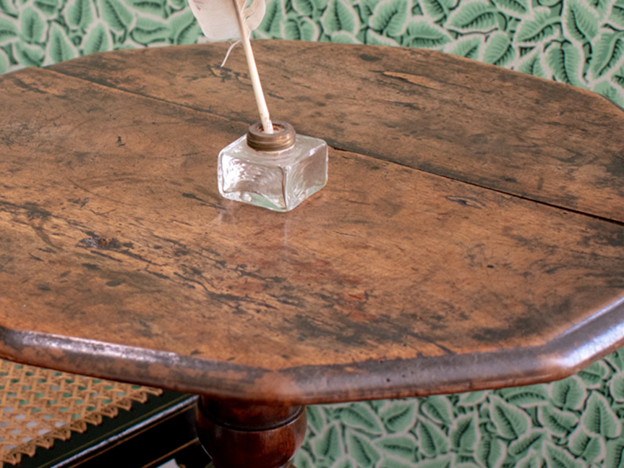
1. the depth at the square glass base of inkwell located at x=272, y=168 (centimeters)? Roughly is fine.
79 centimeters.
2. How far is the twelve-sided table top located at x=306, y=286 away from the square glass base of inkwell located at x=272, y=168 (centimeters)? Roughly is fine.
10 centimeters.
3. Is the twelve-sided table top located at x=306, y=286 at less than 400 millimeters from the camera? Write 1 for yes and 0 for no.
0
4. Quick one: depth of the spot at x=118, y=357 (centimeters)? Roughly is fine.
67 centimeters.
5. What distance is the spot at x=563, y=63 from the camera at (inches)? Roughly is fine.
46 inches.
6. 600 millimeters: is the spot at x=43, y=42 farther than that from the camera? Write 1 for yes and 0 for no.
1
